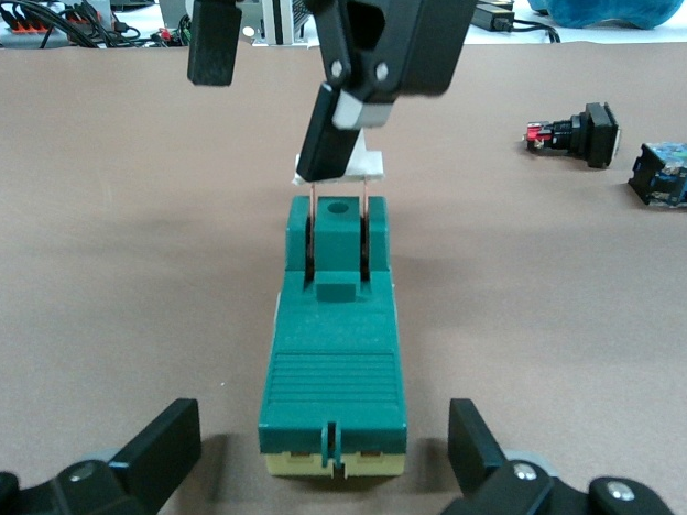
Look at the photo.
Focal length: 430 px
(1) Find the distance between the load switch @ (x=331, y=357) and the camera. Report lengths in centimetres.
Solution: It's about 13.7 centimetres away.
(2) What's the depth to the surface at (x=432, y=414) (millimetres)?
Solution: It's roughly 153 millimetres from the lens.
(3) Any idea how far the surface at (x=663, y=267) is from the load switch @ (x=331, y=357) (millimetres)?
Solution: Estimated: 192 millimetres.
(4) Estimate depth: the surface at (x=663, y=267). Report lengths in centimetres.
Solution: Close to 21.9 centimetres.
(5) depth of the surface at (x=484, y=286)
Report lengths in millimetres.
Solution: Somewhere near 208 millimetres.
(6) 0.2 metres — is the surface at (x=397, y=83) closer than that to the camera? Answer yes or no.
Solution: Yes
